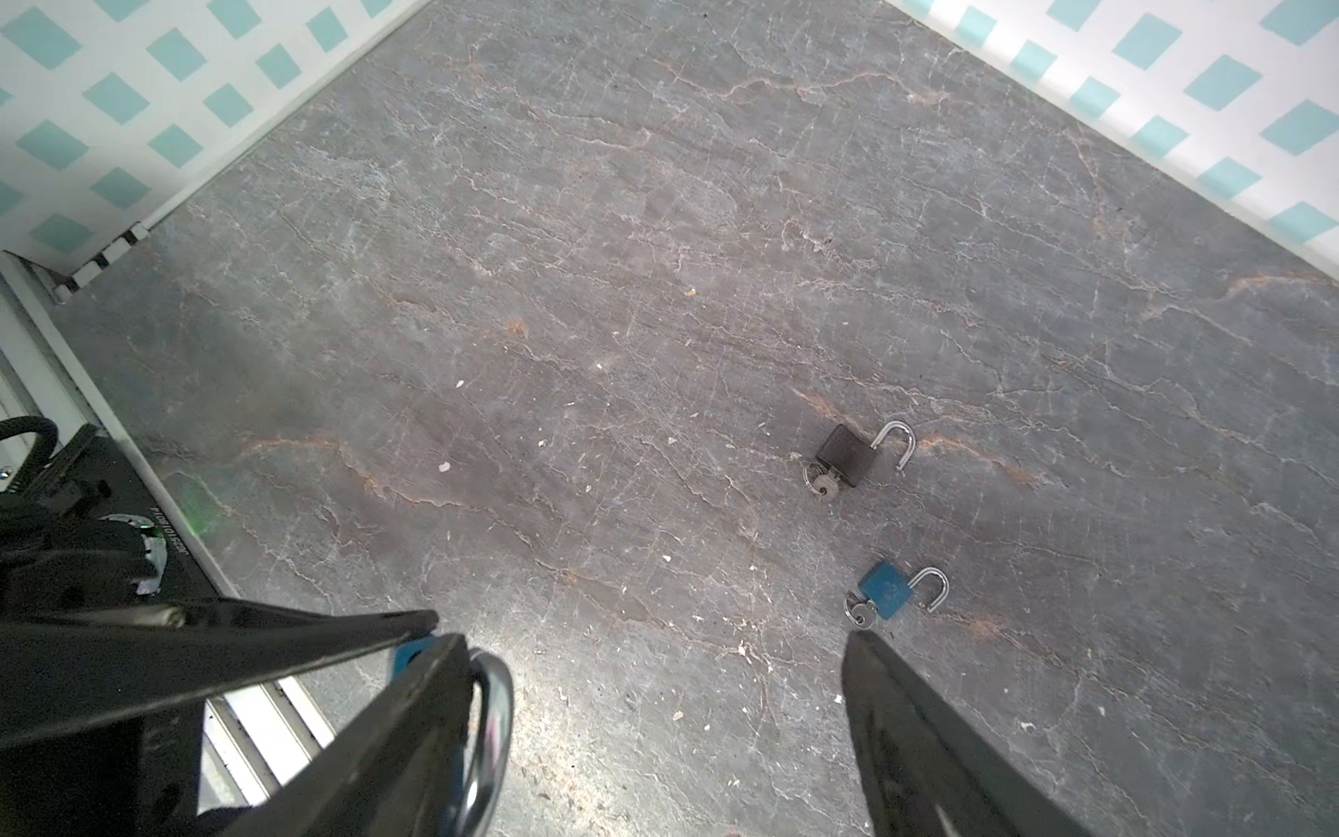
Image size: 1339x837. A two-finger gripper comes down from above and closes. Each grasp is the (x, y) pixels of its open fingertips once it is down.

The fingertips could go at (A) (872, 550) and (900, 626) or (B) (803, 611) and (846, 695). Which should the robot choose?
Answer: A

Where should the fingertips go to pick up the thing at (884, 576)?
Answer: [[833, 605], [952, 571]]

